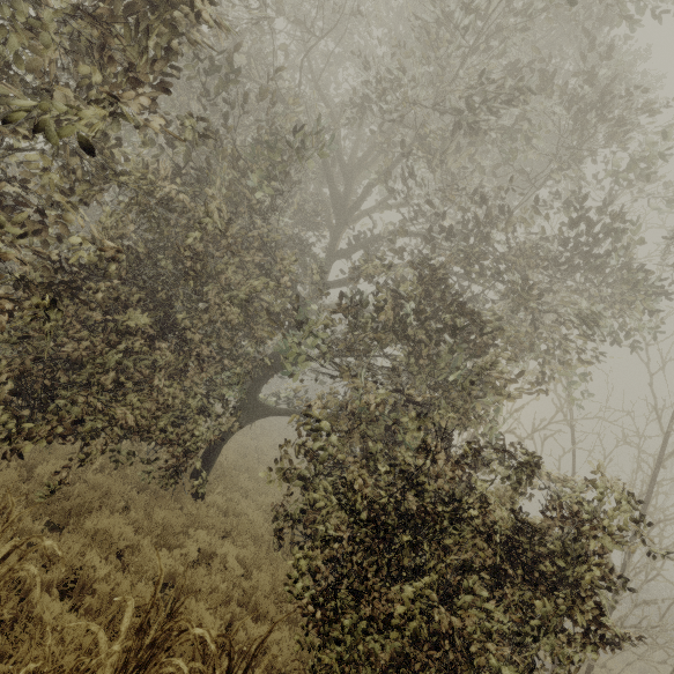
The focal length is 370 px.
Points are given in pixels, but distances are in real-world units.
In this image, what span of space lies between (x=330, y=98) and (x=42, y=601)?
12.9 metres

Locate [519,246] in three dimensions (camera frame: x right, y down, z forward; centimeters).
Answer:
(342, -170, 688)

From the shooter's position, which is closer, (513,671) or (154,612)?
(513,671)

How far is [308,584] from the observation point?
3.74 metres

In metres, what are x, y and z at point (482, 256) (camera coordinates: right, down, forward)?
(2.63, -1.47, 6.64)

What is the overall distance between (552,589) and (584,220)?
6335mm

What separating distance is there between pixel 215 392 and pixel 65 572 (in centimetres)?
400

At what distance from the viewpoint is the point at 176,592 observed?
5955 mm

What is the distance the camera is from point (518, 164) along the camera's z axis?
11.4 metres

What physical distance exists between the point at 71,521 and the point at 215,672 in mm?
4018

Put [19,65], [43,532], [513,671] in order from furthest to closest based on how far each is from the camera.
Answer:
1. [43,532]
2. [513,671]
3. [19,65]

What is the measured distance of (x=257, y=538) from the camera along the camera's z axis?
8.51m

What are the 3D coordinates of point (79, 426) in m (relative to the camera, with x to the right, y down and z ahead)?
(-4.09, 1.40, 5.91)

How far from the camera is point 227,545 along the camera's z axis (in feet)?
24.4

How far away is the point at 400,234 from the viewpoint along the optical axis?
7703mm

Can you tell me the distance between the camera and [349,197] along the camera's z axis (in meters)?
10.5

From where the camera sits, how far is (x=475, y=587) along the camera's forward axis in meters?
3.38

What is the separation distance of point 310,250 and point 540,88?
597 centimetres

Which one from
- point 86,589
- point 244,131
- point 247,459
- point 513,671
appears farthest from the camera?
point 247,459

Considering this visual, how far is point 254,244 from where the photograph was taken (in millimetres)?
7119

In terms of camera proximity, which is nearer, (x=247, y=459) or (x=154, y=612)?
(x=154, y=612)

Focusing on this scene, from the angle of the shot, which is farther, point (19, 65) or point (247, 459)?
point (247, 459)

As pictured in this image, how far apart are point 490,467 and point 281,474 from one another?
3.58m
